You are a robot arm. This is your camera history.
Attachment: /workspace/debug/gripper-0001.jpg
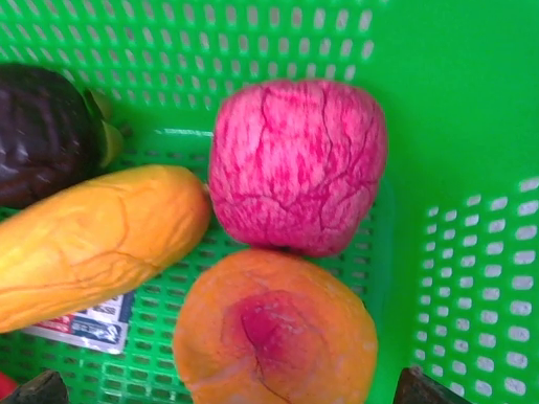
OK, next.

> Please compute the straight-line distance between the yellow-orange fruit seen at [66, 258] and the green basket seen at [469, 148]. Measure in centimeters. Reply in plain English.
They're about 14.9 cm apart.
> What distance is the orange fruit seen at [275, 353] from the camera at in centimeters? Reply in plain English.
The depth is 11.9 cm.
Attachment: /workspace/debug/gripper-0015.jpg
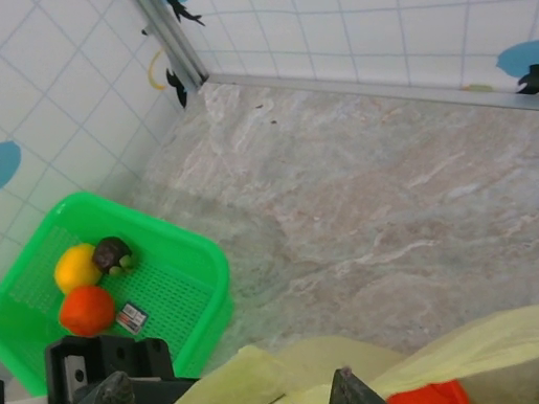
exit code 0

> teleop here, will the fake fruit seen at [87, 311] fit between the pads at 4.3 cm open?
no
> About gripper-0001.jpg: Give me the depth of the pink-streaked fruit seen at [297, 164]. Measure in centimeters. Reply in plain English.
Approximately 13.4 cm.
